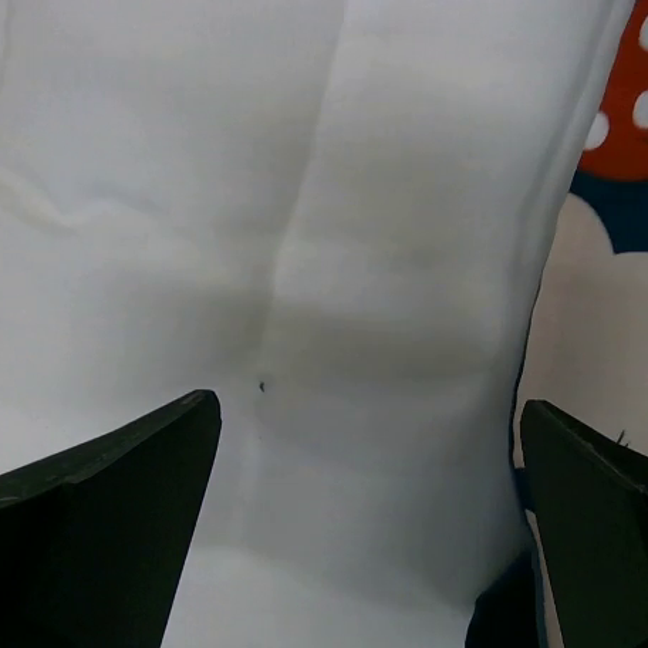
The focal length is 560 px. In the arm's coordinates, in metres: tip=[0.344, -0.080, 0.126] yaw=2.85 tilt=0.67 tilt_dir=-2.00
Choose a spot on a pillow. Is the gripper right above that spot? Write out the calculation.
Pillow: at (292, 256)
Where the gripper would land: (359, 374)
Gap right in the image ≈ -0.022 m
Gap up in the image ≈ 0.037 m
Image right, in the arm's axes = (cos(yaw), sin(yaw)) = (cos(2.85), sin(2.85)) = (-0.958, 0.287)
Image up, in the arm's axes = (-sin(yaw), cos(yaw)) = (-0.287, -0.958)
Move = gap right * image right + gap up * image up = -0.022 * (-0.958, 0.287) + 0.037 * (-0.287, -0.958) = (0.010, -0.042) m
Goal = tip + move = (0.344, -0.080) + (0.010, -0.042) = (0.354, -0.122) m
Distance to move = sqrt(0.010^2 + (-0.042)^2) = 0.043 m
Lined up (within 0.02 m)? 0.043 >= 0.02, so no
